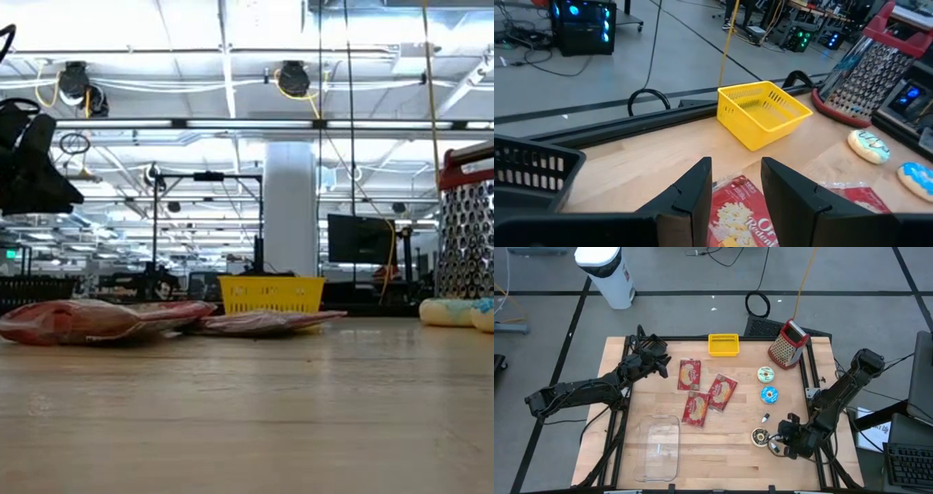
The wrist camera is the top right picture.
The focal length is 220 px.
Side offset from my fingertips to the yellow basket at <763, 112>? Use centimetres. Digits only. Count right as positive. 8.7
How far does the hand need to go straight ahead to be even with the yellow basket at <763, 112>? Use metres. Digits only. 0.339
